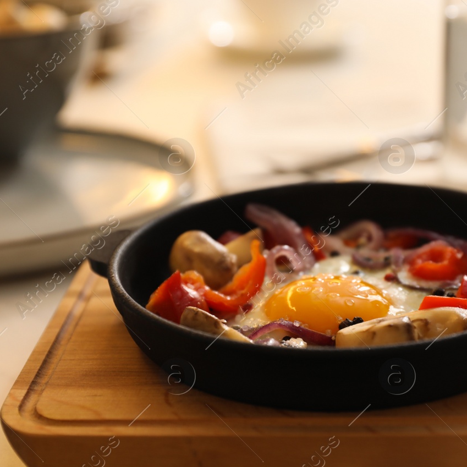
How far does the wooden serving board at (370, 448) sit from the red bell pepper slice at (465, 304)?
Taking depth into account, the red bell pepper slice at (465, 304) and the wooden serving board at (370, 448) are 2.8 inches apart.
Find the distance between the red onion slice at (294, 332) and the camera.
Seen from the camera, the red onion slice at (294, 332) lies at a depth of 16.4 inches.
